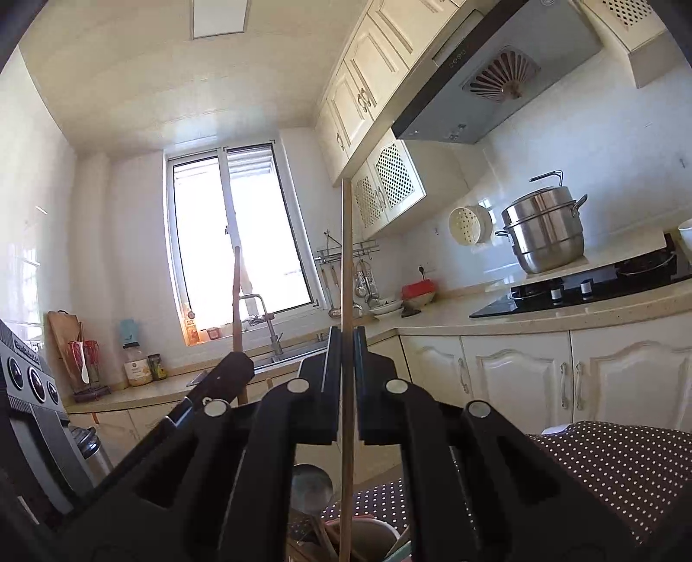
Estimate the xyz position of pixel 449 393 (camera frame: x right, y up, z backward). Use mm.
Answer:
(407, -504, -926)

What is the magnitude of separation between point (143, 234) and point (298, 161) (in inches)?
49.14

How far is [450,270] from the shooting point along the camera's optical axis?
1614 mm

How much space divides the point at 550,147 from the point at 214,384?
1.281 metres

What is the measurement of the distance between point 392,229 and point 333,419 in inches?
67.71

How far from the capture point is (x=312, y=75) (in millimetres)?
1414

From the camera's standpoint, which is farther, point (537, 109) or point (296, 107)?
point (296, 107)

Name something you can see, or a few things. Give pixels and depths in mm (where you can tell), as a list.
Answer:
- cup (372, 534)
- metal spoon (312, 482): 142 mm
- dotted brown tablecloth (614, 463)

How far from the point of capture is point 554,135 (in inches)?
29.82

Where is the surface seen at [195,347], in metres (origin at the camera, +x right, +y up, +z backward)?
(-0.921, -0.488, -1.385)

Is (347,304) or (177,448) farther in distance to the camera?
(347,304)

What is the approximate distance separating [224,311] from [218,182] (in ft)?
3.117

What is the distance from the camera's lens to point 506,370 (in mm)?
652

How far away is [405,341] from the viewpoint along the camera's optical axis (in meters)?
1.157

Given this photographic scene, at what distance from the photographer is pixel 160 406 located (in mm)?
790

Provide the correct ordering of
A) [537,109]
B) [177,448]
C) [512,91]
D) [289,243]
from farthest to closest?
[289,243]
[537,109]
[512,91]
[177,448]

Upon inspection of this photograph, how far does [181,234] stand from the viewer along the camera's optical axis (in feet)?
5.254

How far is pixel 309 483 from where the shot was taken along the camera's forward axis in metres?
0.142
